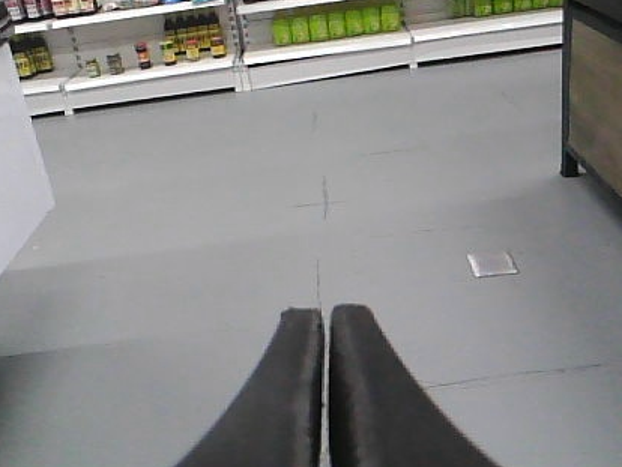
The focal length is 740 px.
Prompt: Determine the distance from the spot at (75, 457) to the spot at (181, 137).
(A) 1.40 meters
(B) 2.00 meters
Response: B

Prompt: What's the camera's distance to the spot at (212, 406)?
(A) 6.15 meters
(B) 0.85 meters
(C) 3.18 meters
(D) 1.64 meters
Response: D

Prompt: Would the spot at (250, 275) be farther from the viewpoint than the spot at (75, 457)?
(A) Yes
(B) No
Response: A

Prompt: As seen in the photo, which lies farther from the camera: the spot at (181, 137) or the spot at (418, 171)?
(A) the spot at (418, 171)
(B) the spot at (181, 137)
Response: B

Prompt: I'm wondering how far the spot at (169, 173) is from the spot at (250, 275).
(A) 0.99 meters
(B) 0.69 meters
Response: A

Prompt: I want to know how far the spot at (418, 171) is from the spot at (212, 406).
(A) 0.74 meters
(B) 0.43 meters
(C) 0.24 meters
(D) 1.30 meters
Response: D

